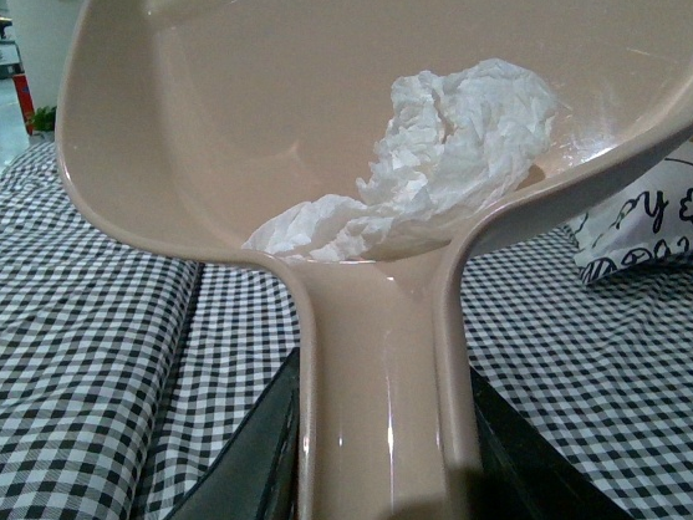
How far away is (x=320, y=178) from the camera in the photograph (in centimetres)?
18.5

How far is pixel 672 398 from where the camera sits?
0.559 m

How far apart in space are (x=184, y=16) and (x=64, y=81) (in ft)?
0.235

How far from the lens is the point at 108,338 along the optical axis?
0.526m

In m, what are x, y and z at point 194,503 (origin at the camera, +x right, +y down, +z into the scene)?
(-0.019, 0.031, 0.063)

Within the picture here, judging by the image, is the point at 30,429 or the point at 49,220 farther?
the point at 49,220

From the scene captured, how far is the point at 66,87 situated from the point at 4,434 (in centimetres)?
33.6

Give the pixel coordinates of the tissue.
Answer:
(443, 154)

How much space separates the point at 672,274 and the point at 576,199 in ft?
2.955

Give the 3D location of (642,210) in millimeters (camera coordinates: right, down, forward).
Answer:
(489, -81, 831)

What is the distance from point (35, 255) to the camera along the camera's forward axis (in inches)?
27.51

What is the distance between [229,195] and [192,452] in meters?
0.383

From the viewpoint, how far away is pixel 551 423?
530mm

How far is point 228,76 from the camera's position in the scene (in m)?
0.217

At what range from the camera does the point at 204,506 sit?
6.2 cm

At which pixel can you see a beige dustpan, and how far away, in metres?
(244, 117), 0.209 metres

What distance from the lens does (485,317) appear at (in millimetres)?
733

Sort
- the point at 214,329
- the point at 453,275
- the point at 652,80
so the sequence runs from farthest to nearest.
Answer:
1. the point at 214,329
2. the point at 652,80
3. the point at 453,275

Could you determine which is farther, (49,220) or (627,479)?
(49,220)
